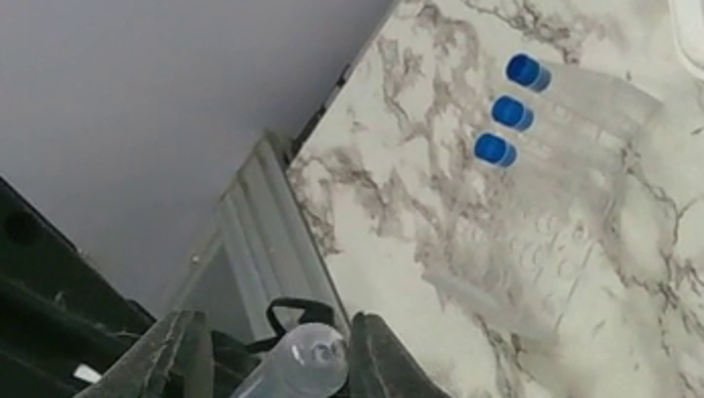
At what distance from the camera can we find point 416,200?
56.9cm

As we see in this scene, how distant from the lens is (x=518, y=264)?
48.3 centimetres

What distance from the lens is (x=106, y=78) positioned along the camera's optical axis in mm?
668

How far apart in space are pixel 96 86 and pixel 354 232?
233 mm

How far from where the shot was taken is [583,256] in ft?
1.474

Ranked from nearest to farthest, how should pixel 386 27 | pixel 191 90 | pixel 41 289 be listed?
pixel 41 289
pixel 386 27
pixel 191 90

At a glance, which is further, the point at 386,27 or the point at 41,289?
the point at 386,27

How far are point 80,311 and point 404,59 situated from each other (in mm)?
448

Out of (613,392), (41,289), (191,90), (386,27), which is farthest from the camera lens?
(191,90)

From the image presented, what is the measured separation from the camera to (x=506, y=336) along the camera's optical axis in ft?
1.569

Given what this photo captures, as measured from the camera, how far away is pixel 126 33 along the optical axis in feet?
2.134

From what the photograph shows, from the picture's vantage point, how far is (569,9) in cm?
50.6

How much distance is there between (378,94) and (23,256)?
1.492 feet

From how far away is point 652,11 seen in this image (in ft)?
1.500

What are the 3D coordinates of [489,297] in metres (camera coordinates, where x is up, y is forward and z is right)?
(-0.055, 0.495, 0.076)

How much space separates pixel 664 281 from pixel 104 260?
524mm

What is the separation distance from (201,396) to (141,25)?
22.20 inches

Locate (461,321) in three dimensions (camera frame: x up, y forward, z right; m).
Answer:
(-0.071, 0.508, 0.062)

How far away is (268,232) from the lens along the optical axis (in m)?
0.704

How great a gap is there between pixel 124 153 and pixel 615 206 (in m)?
0.421

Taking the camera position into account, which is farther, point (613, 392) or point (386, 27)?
point (386, 27)

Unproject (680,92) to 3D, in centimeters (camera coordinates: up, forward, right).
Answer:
(5.1, 43.1, 15.7)
